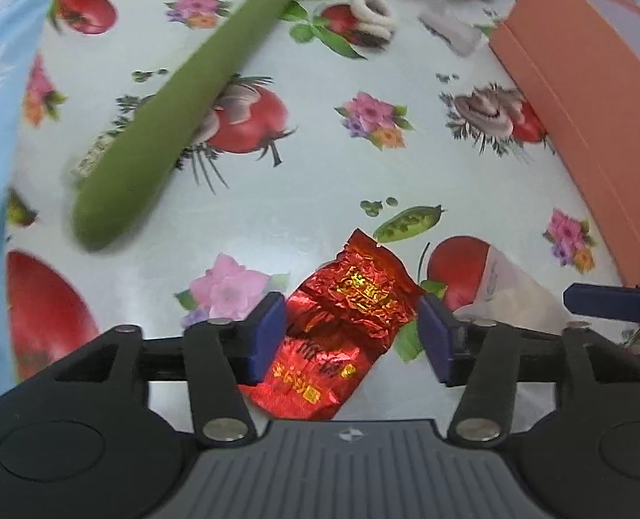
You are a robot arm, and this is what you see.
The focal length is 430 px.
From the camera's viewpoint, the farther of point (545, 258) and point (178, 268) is point (545, 258).
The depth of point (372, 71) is 328 millimetres.
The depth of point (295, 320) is 216 millimetres.
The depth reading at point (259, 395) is 201 millimetres.
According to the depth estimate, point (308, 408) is 203 millimetres from the camera.
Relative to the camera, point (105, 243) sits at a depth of 205 millimetres.
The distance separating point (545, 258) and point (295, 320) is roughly 191 millimetres.
